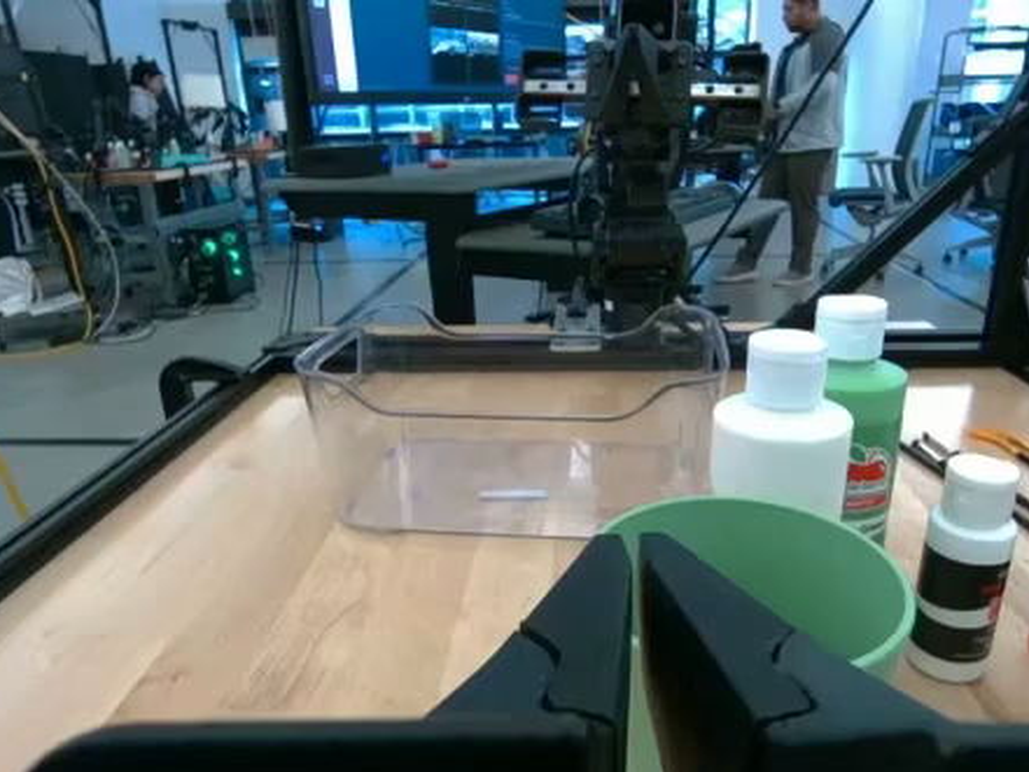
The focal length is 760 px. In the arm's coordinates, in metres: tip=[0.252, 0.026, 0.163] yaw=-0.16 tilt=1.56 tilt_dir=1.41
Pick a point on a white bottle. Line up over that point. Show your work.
White bottle: pixel (778, 453)
Going straight down, the gripper lands: below the picture
Offset right in the picture ~ 0.064 m
Offset up in the picture ~ 0.143 m
Picture right, in the arm's axes = (cos(yaw), sin(yaw)) = (cos(-0.16), sin(-0.16)) = (0.987, -0.159)
Picture up, in the arm's axes = (-sin(yaw), cos(yaw)) = (0.159, 0.987)
Move = offset right * picture right + offset up * picture up = 0.064 * (0.987, -0.159) + 0.143 * (0.159, 0.987) = (0.086, 0.131) m
New position = tip + move = (0.252, 0.026) + (0.086, 0.131) = (0.338, 0.157) m
Distance to move = sqrt(0.086**2 + 0.131**2) = 0.157 m
Lined up to begin with (within 0.02 m)? 0.157 >= 0.02, so no
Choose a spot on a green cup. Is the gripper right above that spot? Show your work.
Green cup: pixel (820, 574)
Going straight down, the gripper lands: below the picture
Offset right in the picture ~ 0.065 m
Offset up in the picture ~ 0.098 m
Picture right, in the arm's axes = (cos(yaw), sin(yaw)) = (cos(-0.16), sin(-0.16)) = (0.987, -0.159)
Picture up, in the arm's axes = (-sin(yaw), cos(yaw)) = (0.159, 0.987)
Move = offset right * picture right + offset up * picture up = 0.065 * (0.987, -0.159) + 0.098 * (0.159, 0.987) = (0.080, 0.086) m
New position = tip + move = (0.252, 0.026) + (0.080, 0.086) = (0.332, 0.112) m
Distance to move = sqrt(0.080**2 + 0.086**2) = 0.117 m
Lined up (within 0.02 m)? 0.117 >= 0.02, so no
